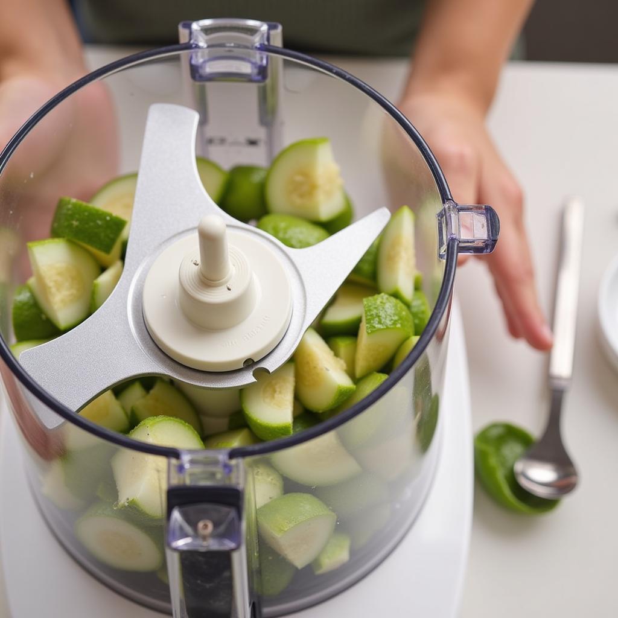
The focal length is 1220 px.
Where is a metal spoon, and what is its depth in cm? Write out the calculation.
Position in the image: (550, 447)
Opposite edges: (543, 496), (575, 198)
Span in the image = √((575 − 543)² + (496 − 198)²) = 300 px
Actual span ≈ 15.5 cm
Distance = focal length × actual span ÷ span in the image = 1220 × 15.5 ÷ 300 = 63.0 cm
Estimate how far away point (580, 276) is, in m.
0.675
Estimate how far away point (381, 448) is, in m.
0.507
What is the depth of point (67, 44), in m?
0.696
